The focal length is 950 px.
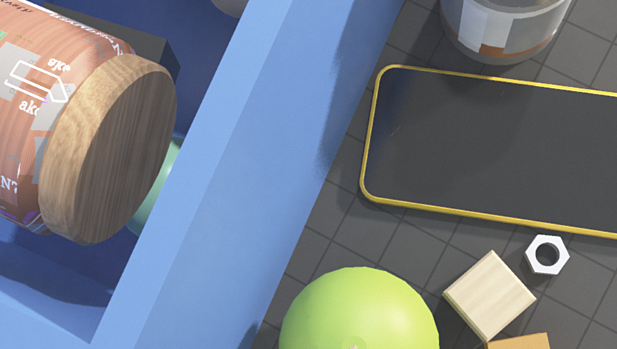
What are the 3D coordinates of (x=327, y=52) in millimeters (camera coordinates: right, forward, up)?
(8, 391, 50)

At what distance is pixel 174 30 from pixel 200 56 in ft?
0.072

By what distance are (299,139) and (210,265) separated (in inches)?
3.34

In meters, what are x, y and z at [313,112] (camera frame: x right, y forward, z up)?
(0.002, 0.414, 0.027)

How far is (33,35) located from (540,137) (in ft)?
0.903

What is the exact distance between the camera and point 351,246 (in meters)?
0.511

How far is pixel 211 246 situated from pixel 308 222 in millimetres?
185

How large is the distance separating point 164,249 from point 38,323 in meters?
0.045

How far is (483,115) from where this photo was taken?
1.663 ft

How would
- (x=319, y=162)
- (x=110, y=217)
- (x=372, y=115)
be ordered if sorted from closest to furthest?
1. (x=110, y=217)
2. (x=319, y=162)
3. (x=372, y=115)

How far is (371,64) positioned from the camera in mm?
511

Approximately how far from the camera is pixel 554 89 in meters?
0.505

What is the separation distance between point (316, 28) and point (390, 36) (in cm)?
18.0

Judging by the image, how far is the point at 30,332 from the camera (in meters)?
0.297

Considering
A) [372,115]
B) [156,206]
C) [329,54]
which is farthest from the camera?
[372,115]

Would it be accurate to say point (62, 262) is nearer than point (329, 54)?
No

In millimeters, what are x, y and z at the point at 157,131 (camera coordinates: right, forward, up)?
(-59, 374, 17)

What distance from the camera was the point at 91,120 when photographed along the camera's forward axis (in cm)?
32.4

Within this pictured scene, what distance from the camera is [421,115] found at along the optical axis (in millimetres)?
510

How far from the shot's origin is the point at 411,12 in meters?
0.529

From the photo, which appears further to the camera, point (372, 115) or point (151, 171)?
point (372, 115)

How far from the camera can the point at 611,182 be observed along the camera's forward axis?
0.494 m

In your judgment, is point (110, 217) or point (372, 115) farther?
point (372, 115)
